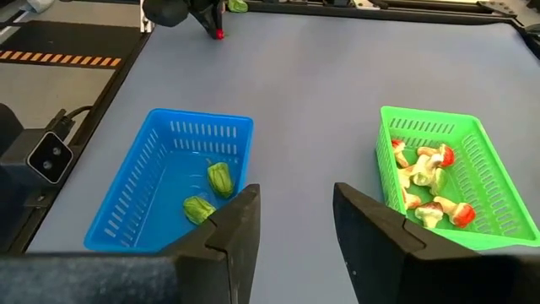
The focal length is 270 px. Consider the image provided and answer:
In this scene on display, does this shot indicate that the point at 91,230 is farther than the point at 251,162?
No

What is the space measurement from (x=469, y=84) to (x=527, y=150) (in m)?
0.141

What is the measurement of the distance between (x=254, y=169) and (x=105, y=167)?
0.566 ft

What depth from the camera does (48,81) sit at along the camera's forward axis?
1.618 m

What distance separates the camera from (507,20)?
1.911 feet

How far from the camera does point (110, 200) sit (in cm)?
23.0

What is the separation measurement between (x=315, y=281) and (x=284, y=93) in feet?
0.867

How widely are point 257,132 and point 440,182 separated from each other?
22.0 cm

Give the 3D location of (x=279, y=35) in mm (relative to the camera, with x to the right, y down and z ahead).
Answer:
(20, -223, 516)

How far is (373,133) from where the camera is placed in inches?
14.52

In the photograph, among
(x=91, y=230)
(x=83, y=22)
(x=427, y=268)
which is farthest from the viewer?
(x=83, y=22)

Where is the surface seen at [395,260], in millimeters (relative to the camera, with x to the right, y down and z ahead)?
(30, 26, 64)

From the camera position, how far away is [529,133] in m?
0.381

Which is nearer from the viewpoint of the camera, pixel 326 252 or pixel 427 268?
pixel 427 268

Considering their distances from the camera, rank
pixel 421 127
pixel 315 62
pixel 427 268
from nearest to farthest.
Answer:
pixel 427 268, pixel 421 127, pixel 315 62

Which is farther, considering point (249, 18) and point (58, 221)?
point (249, 18)

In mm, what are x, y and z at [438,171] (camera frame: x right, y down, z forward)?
(185, 21, 297)

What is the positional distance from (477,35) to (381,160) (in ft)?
1.479

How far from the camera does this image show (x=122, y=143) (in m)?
0.340

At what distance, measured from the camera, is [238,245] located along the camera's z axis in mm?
66

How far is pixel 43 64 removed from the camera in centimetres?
171.8

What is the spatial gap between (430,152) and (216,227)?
33.7 cm

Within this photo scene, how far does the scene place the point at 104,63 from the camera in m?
1.763
